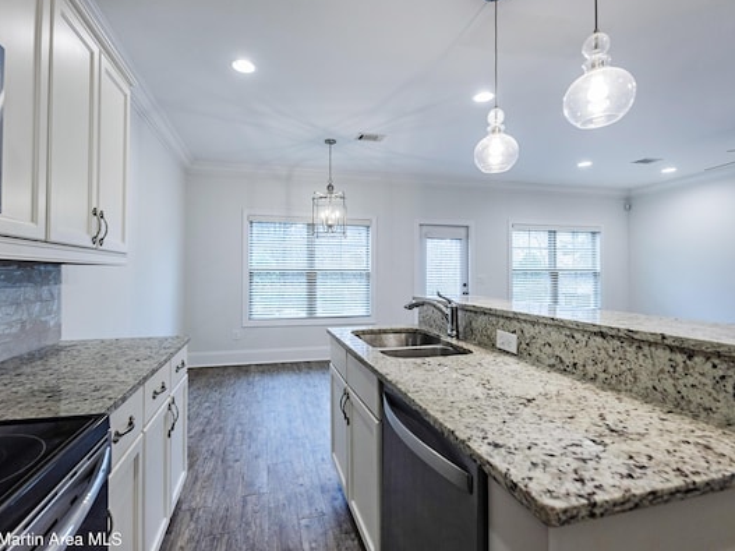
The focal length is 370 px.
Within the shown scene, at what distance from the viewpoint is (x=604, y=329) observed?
4.14ft

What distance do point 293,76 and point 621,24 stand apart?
205cm

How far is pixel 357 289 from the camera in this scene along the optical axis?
5.40m

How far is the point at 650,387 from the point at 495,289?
5.10 metres

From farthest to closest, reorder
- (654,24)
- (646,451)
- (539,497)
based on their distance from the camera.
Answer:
(654,24), (646,451), (539,497)

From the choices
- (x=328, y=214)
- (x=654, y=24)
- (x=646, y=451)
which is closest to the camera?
(x=646, y=451)

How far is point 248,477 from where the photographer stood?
231 centimetres

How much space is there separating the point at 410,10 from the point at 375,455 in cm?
223

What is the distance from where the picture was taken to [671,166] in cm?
520

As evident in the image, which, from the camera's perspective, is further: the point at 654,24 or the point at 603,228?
the point at 603,228

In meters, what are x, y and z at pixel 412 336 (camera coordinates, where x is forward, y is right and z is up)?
(2.36, 0.28, -0.39)

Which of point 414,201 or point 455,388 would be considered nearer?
point 455,388

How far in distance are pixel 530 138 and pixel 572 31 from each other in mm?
1979

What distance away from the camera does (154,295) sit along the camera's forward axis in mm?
3404

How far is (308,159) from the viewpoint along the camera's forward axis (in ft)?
15.3

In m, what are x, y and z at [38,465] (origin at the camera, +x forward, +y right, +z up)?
(0.73, -0.69, -0.39)

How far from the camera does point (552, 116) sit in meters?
3.50

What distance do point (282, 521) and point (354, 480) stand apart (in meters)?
0.50

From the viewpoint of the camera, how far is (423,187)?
5661 millimetres

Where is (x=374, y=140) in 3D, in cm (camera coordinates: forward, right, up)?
(399, 7, 148)

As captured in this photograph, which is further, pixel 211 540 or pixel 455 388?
pixel 211 540

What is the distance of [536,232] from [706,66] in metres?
3.73

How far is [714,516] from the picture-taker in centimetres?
76
